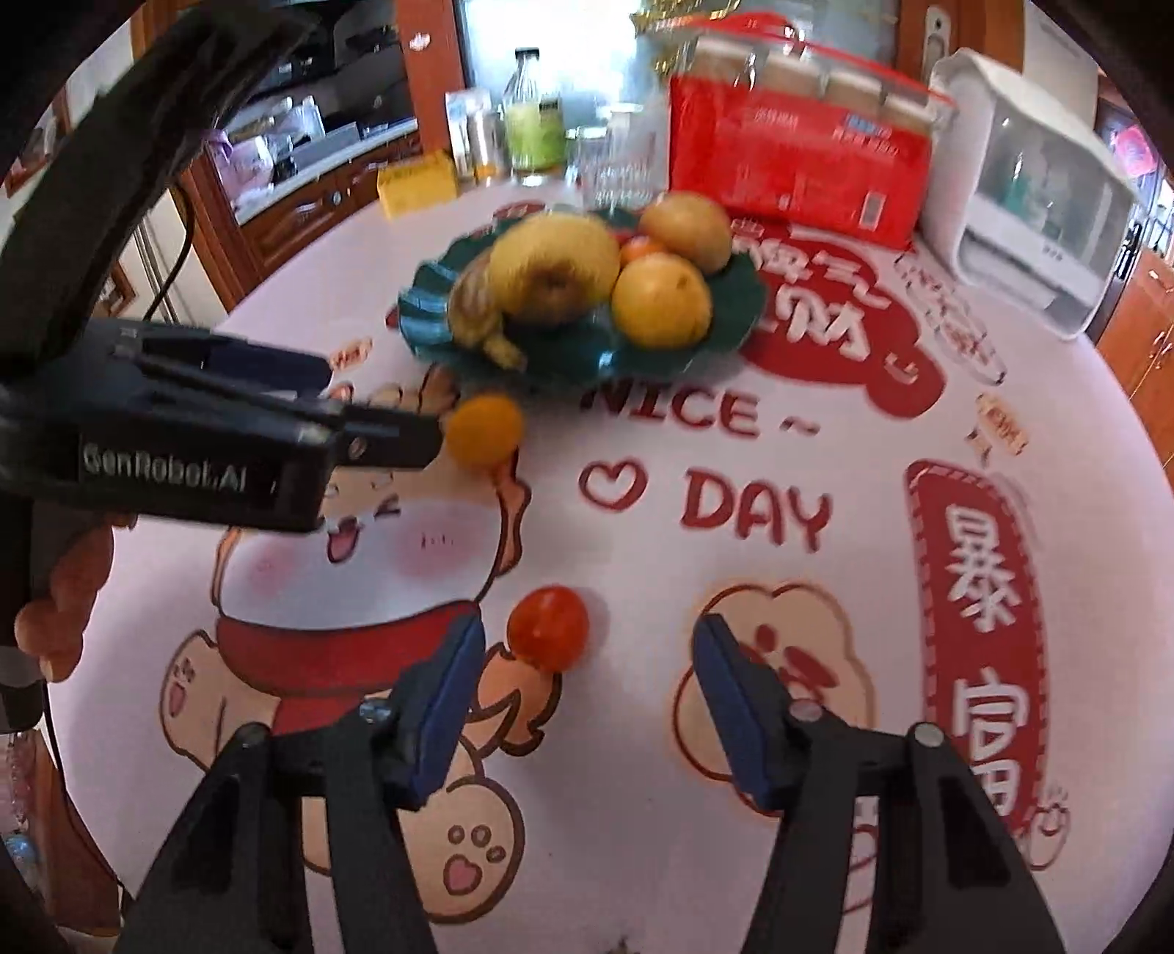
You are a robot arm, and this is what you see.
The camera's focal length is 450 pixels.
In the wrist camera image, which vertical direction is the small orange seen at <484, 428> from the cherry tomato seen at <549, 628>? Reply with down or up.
up
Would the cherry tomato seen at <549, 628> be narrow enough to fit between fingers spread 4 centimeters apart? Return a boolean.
true
